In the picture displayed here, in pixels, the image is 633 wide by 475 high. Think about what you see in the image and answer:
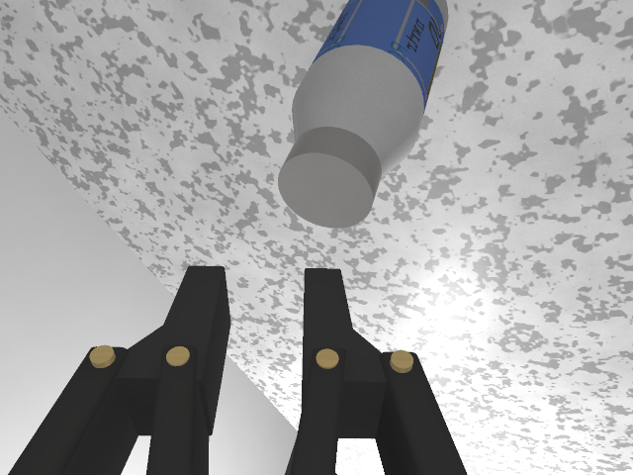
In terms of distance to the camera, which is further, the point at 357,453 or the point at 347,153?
the point at 357,453

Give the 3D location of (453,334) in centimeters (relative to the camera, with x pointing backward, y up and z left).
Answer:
(-39.8, -7.5, -10.5)

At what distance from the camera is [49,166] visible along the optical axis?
0.633 meters

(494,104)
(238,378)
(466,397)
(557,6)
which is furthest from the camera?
(238,378)

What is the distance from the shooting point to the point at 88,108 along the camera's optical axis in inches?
13.17

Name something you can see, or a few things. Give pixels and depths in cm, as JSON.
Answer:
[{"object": "bottle", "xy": [361, 107], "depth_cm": 15.9}]

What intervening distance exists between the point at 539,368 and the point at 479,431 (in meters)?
0.135

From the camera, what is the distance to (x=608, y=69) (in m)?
0.226

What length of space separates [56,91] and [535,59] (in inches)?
11.13

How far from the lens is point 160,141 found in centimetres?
33.7

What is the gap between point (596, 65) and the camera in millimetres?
226

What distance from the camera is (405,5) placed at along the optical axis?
195 mm

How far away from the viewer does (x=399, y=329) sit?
41.4cm

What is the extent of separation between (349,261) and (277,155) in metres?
0.098

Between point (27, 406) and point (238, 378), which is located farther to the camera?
point (238, 378)

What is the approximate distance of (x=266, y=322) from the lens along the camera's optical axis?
0.465 meters

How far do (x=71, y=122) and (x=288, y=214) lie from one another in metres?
0.158

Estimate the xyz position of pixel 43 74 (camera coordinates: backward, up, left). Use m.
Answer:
(-0.325, 0.102, 0.171)
